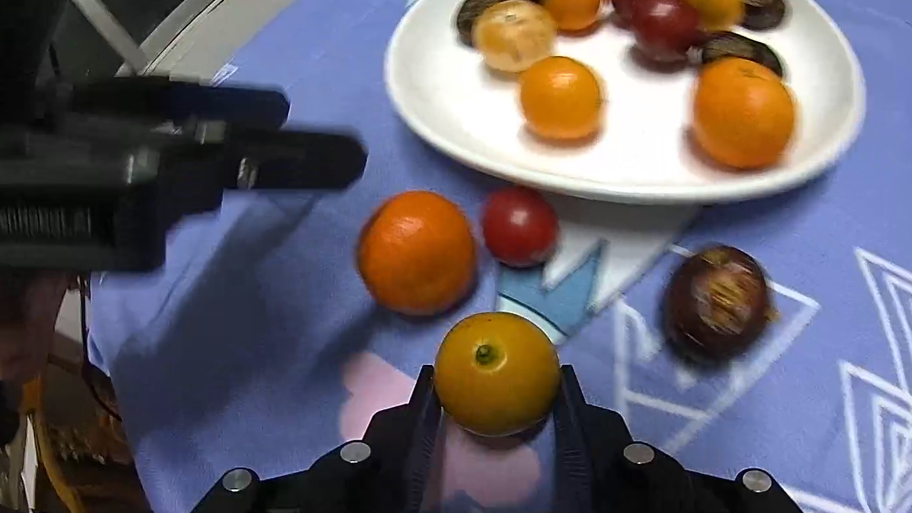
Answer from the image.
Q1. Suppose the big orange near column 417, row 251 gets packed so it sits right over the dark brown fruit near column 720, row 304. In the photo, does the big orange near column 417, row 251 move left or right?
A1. right

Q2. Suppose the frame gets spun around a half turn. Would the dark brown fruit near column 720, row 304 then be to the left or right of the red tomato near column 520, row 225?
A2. left

